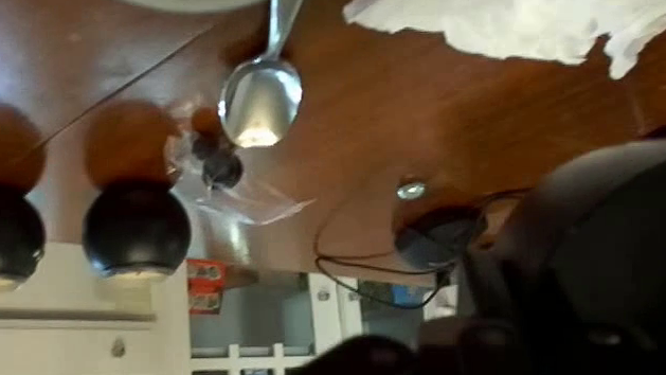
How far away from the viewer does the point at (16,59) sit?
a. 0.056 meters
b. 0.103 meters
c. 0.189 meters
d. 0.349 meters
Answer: d
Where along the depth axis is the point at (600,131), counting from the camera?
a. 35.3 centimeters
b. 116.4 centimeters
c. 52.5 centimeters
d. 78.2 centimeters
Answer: c
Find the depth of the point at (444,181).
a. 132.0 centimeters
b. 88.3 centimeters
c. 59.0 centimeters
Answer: c
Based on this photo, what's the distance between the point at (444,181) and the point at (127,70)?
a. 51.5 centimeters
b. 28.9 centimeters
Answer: b
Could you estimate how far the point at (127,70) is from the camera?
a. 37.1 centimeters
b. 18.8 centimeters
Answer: a
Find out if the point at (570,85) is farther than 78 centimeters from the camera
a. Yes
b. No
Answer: b
